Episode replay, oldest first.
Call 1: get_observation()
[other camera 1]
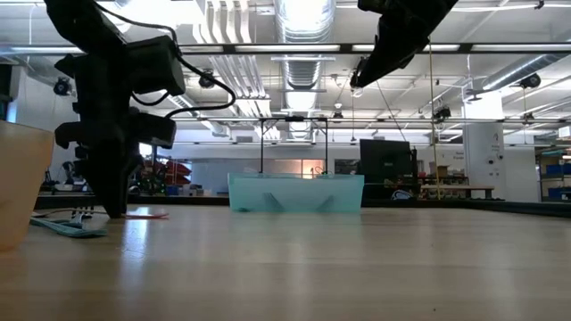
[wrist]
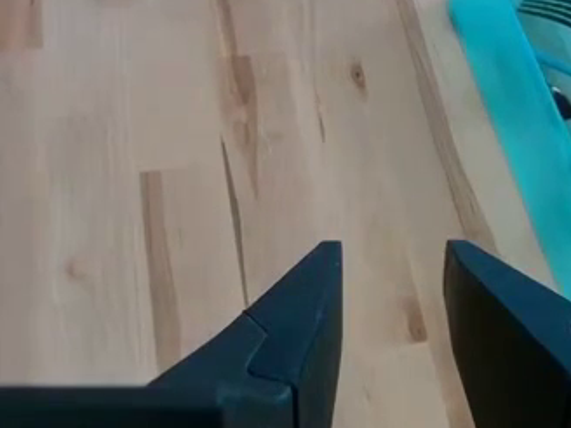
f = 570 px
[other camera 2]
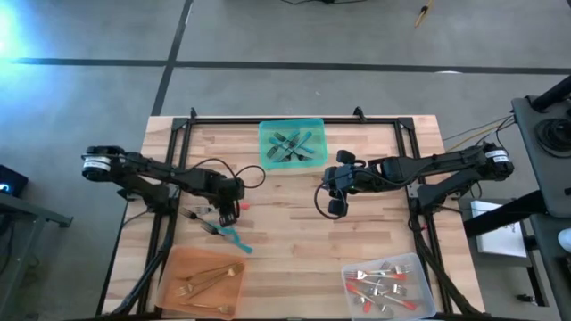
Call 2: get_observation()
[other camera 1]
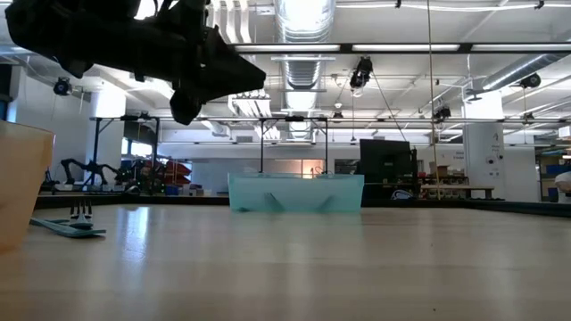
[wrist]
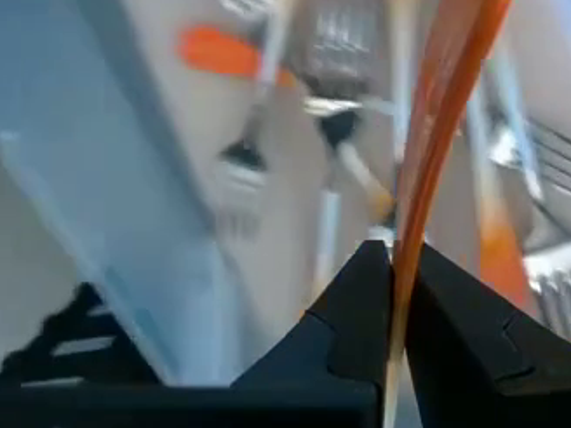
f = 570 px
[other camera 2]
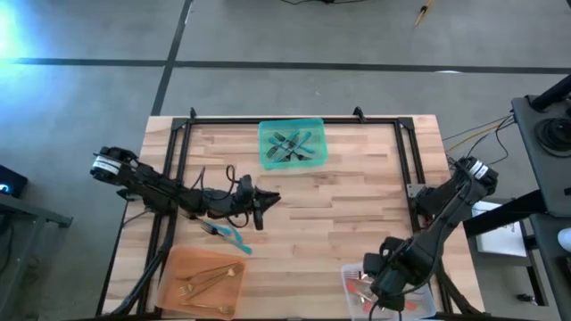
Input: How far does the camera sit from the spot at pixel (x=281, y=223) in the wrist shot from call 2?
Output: 26.0 cm
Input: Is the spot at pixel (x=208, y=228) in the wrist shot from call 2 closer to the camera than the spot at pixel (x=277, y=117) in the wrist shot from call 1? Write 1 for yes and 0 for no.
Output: 1
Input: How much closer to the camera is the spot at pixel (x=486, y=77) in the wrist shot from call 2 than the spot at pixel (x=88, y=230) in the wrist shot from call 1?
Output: 8.9 cm
